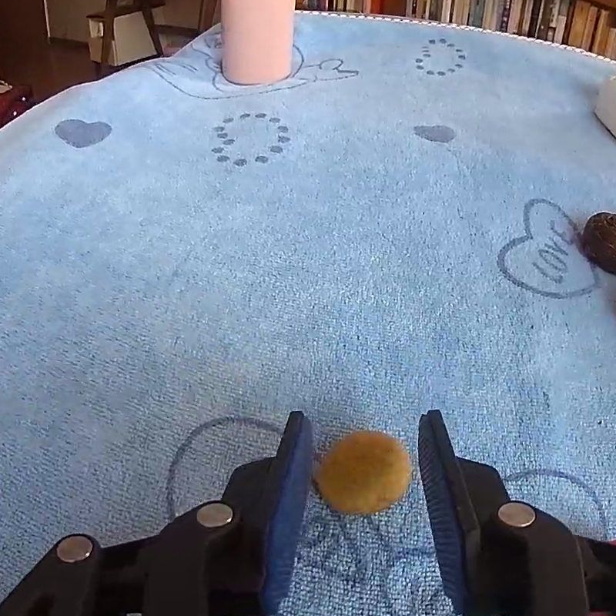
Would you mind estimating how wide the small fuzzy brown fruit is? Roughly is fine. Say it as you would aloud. twenty-nine millimetres
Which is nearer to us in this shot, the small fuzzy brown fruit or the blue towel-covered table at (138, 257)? the small fuzzy brown fruit
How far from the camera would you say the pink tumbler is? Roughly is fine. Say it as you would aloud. three hundred twenty millimetres
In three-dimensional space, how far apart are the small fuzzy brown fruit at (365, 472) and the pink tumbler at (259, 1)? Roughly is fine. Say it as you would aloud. three hundred sixty millimetres
